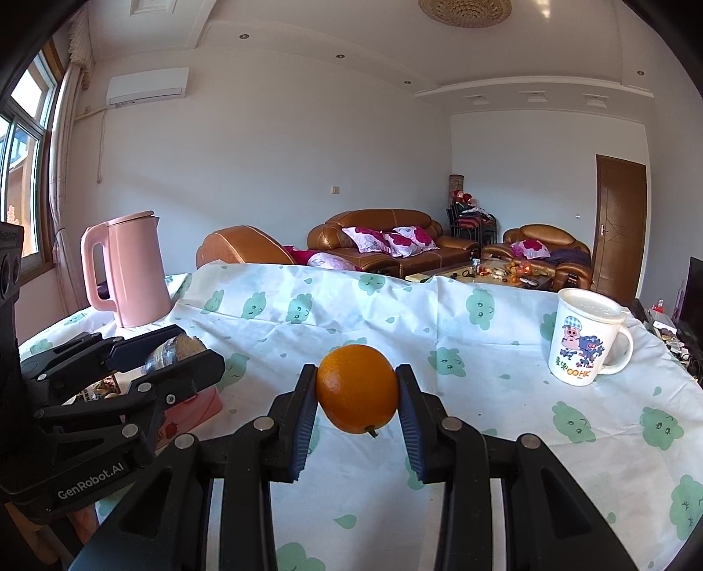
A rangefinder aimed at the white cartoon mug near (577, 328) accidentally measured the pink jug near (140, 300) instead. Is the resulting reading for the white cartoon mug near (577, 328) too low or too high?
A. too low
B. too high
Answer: B.
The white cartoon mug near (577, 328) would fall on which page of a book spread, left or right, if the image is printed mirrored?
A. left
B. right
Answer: A.
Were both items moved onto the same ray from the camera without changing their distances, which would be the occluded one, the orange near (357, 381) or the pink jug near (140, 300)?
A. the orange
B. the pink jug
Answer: B.
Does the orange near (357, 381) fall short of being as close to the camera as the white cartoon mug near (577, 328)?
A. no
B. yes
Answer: A.
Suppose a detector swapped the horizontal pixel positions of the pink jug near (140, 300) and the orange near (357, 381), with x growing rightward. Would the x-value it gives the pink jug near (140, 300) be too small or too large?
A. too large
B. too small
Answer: A.
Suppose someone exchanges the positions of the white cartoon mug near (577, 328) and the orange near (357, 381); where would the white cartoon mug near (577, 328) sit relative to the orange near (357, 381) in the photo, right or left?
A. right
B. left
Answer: B.
